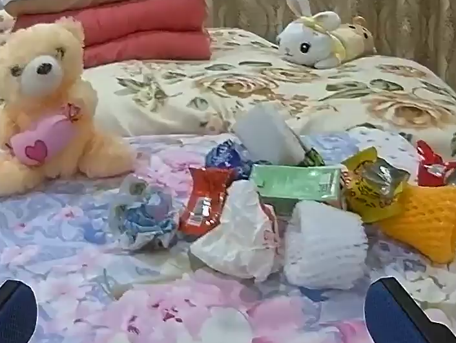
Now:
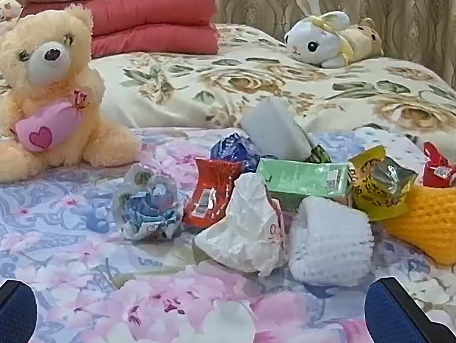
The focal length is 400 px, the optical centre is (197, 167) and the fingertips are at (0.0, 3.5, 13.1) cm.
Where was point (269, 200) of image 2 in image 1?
[262, 207]
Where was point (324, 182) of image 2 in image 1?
[317, 186]
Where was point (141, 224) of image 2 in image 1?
[138, 235]
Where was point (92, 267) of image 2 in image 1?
[90, 278]
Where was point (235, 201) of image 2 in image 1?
[228, 209]
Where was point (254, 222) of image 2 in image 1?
[248, 229]
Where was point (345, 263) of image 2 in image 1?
[340, 266]
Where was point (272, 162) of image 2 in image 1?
[266, 168]
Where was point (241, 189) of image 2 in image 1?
[234, 197]
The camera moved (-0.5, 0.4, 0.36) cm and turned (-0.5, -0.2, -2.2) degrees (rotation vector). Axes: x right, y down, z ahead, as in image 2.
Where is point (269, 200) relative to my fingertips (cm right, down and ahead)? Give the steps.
In image 1: (262, 207)
Lens distortion: small
With the camera's turn undone = (262, 207) rotated by (0.5, 0.2, 2.2) degrees = (262, 206)
Shift in x = 262 − 269 = -7 px, too small to triangulate
Depth by eye ≈ 29.5 cm
Right of the camera = (x − centre x) × depth / focal length = (269 − 197) × 29.5 / 400 = 5.3 cm
Down from the camera = (y − centre y) × depth / focal length = (200 − 167) × 29.5 / 400 = 2.4 cm
From the fingertips = (right, down, depth) − fingertips = (5.3, 2.4, 29.5) − (0.0, 3.5, 13.1) = (5.3, -1.1, 16.4) cm
Between the fingers? no
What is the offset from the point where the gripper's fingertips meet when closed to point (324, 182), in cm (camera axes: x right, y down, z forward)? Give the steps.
In image 1: (317, 186)
Lens distortion: small
With the camera's turn undone = (317, 186) rotated by (0.5, 0.2, 2.2) degrees = (318, 187)
Shift in x = 318 − 324 = -6 px, too small to triangulate
Depth by eye ≈ 32.1 cm
Right of the camera ≈ 10.6 cm
Down from the camera ≈ 1.3 cm
From the fingertips = (right, down, depth) − fingertips = (10.6, 1.3, 32.1) − (0.0, 3.5, 13.1) = (10.6, -2.2, 19.0) cm
Between the fingers? no
